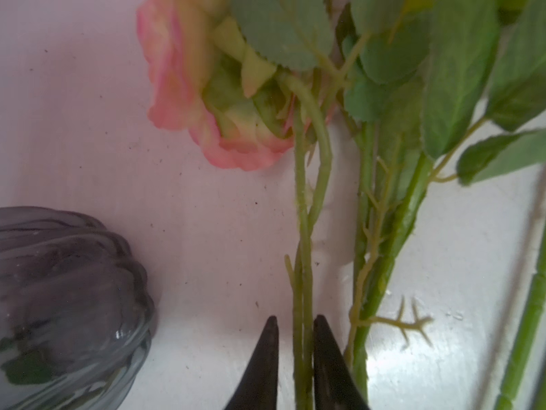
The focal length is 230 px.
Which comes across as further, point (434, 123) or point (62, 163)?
point (62, 163)

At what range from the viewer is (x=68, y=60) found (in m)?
0.139

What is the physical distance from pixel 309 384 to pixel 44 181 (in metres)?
0.173

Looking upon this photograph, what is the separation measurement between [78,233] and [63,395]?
0.178 ft

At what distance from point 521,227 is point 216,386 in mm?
163

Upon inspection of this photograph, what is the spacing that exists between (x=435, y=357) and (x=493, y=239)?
57mm

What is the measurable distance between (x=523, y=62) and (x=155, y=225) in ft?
0.530

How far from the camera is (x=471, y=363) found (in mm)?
97

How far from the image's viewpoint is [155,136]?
0.422 ft

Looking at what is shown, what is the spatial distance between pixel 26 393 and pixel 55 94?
0.138 m

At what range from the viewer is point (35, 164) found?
144 mm

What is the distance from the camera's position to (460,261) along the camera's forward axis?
0.097 meters

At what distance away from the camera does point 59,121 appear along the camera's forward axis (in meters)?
0.141

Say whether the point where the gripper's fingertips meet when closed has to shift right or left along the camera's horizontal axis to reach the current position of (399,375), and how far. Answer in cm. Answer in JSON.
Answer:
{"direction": "right", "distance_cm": 5.2}

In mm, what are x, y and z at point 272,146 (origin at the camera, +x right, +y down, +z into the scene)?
(0, -21, 88)

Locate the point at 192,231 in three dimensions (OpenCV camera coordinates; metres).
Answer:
(-0.041, 0.013, 0.125)

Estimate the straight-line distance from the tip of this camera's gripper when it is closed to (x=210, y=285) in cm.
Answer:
5.0

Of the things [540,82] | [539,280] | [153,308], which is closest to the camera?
[540,82]

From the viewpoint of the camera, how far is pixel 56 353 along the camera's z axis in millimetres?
84

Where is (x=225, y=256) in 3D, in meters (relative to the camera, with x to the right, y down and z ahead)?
(-0.024, 0.025, 0.122)

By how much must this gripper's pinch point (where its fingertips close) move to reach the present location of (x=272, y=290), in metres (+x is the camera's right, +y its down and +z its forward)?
(-0.008, -0.009, 0.022)

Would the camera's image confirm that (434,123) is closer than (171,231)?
Yes

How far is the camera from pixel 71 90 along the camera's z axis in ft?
0.456

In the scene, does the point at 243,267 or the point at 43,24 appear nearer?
the point at 243,267

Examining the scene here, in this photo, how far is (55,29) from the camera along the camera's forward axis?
14.1 centimetres

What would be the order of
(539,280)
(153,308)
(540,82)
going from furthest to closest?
(153,308) → (539,280) → (540,82)

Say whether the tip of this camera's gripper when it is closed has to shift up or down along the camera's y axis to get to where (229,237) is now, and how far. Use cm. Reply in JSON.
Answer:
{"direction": "up", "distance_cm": 3.4}
